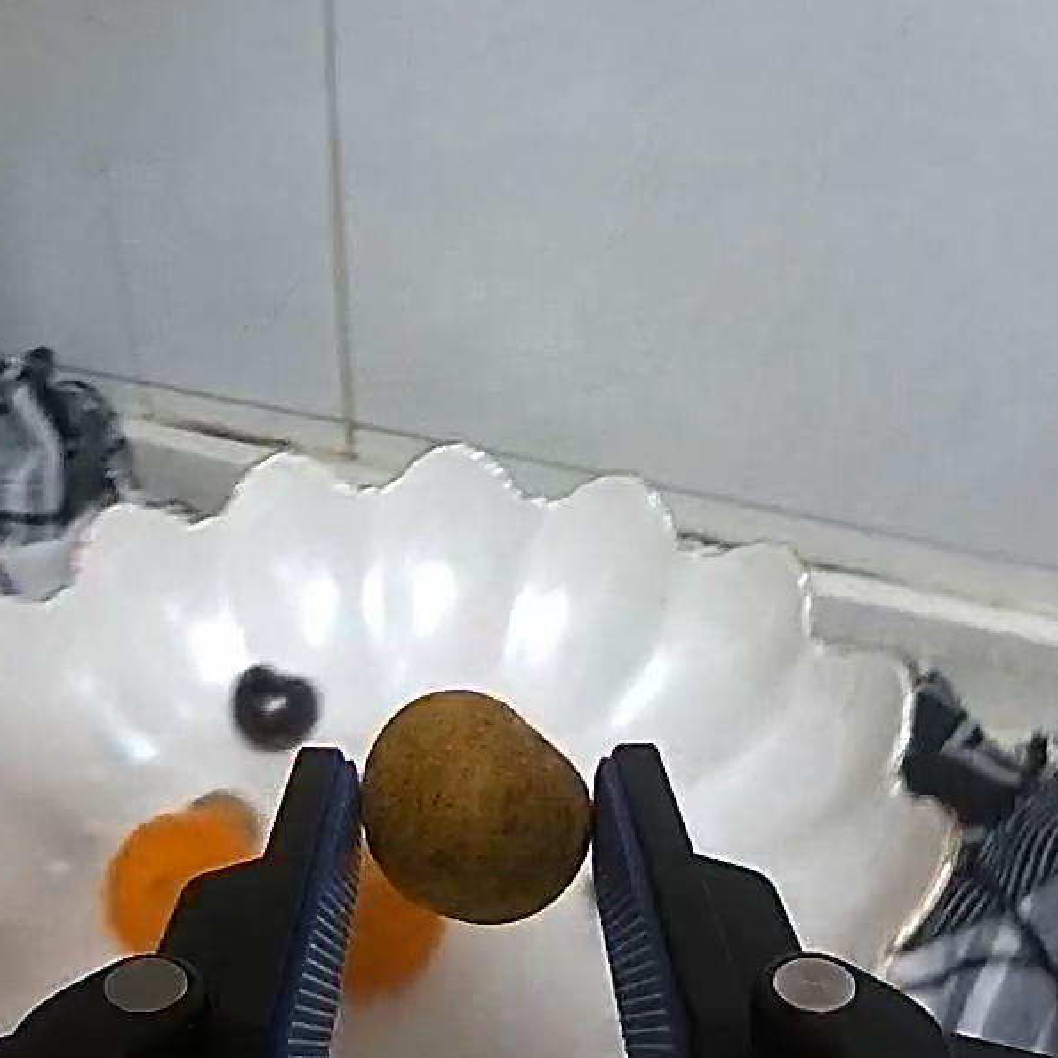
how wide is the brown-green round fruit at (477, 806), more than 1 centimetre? yes
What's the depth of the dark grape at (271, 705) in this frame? 34.4 centimetres
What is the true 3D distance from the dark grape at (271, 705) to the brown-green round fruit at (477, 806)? 24.1 centimetres
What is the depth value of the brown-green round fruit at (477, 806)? 11.5 centimetres
